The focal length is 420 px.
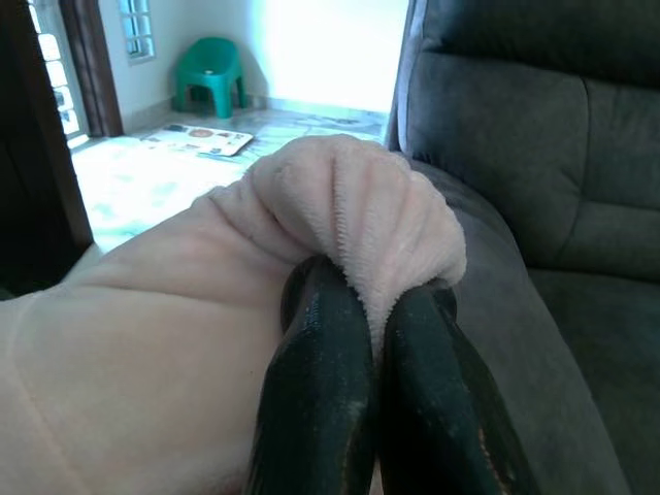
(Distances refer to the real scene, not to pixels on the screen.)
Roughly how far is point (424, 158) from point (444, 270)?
2.224 ft

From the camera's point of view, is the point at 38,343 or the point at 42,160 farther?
the point at 42,160

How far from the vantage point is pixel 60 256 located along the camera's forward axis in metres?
0.887

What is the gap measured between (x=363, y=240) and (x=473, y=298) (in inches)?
13.75

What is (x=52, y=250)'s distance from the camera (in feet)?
2.939

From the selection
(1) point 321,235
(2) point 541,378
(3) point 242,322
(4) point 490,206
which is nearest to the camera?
(1) point 321,235

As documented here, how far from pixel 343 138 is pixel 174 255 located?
0.180 ft

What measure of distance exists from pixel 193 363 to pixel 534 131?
2.321ft

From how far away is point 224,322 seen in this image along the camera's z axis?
0.108m

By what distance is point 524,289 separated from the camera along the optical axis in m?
0.469

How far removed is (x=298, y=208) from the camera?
3.42 inches

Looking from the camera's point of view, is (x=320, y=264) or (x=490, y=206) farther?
(x=490, y=206)

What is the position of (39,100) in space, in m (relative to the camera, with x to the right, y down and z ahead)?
(-0.505, -0.250, 0.723)

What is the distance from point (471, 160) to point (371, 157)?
65.0 cm

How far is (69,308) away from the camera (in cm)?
10.5

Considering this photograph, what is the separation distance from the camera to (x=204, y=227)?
0.379 ft

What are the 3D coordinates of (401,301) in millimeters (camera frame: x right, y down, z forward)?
(12, 10, 71)

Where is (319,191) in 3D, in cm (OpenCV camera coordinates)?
(-0.2, -1.1, 8.6)

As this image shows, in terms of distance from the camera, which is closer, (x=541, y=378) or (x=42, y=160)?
(x=541, y=378)

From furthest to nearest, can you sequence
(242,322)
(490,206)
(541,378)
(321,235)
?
(490,206), (541,378), (242,322), (321,235)

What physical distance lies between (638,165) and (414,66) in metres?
0.404

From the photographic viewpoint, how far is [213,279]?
112mm

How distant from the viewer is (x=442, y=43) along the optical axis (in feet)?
2.280
